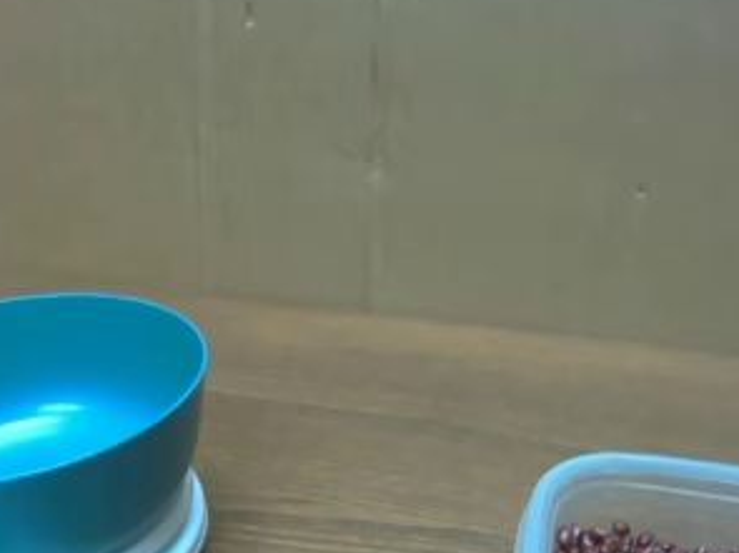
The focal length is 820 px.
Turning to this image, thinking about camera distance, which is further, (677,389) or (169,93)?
(169,93)

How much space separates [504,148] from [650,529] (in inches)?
12.90

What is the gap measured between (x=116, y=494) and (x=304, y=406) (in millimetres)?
231

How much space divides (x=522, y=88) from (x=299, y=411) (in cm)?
27.3

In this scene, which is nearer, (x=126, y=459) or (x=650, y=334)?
(x=126, y=459)

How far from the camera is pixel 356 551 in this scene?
388 millimetres

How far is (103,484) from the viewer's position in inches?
11.26

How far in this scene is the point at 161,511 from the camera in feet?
1.078

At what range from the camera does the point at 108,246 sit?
27.95 inches

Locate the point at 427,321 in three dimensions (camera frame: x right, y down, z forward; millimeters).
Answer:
(45, 37, 650)

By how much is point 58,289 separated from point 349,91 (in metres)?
0.311

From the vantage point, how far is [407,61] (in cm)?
59.5

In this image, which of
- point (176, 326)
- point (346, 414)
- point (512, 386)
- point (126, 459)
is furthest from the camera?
point (512, 386)

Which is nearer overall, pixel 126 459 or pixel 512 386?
pixel 126 459

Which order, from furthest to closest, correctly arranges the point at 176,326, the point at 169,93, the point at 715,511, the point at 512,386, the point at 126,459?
the point at 169,93 → the point at 512,386 → the point at 176,326 → the point at 715,511 → the point at 126,459

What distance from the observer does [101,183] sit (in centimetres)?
69.3

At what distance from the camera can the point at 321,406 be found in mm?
520

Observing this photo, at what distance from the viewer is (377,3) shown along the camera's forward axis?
588 millimetres

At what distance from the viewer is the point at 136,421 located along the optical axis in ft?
1.308

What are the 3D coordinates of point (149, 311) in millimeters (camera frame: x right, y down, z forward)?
(-109, 17, 396)

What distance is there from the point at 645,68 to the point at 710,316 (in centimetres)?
18.2

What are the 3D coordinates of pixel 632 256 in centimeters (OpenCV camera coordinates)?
(18.9, -1.4, 59.6)

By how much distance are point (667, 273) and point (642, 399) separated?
0.106 meters
